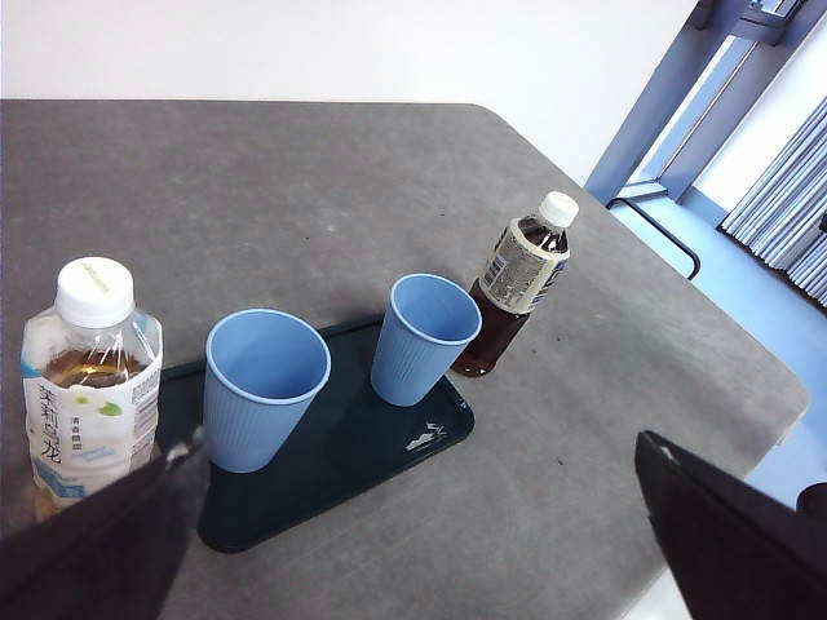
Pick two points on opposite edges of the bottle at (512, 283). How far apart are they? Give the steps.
Physical size: about 6.0 cm
Endpoints: (485, 266), (540, 302)
Size in pixels = sqrt((540 - 485)^2 + (302 - 266)^2) = 66 px
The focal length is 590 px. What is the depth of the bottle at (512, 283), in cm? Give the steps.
Depth = focal length * physical size / size in pixels = 590 * 6.0 / 66 = 53.6 cm
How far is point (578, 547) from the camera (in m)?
0.51
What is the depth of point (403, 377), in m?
0.52
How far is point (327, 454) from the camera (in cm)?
48.5
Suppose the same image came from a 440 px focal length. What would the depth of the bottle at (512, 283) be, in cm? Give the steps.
Depth = focal length * physical size / size in pixels = 440 * 6.0 / 66 = 40.0 cm
